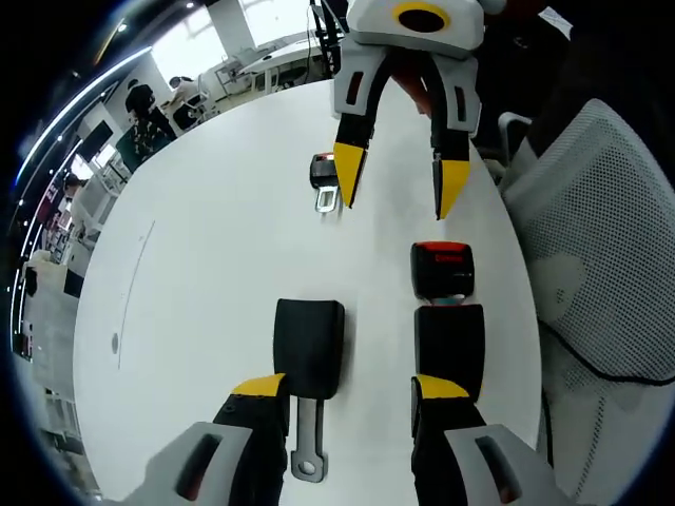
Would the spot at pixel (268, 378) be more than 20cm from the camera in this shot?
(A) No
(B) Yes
A
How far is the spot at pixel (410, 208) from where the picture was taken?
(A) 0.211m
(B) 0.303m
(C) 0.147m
A
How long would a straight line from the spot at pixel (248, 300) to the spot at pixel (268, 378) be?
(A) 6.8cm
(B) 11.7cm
B
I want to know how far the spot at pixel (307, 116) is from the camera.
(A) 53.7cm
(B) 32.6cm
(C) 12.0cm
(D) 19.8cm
B
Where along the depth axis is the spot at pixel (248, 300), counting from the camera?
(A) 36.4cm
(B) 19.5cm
B
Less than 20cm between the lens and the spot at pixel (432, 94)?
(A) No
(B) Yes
B
